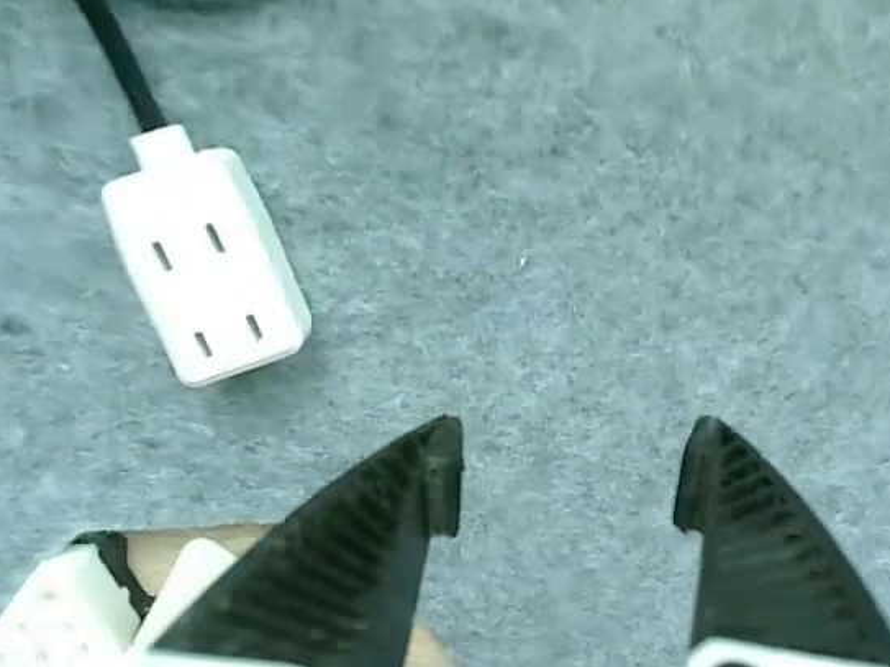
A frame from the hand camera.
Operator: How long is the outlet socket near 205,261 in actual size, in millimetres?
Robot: Around 57 mm long.
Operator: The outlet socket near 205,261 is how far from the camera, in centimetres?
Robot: The depth is 16.3 cm.
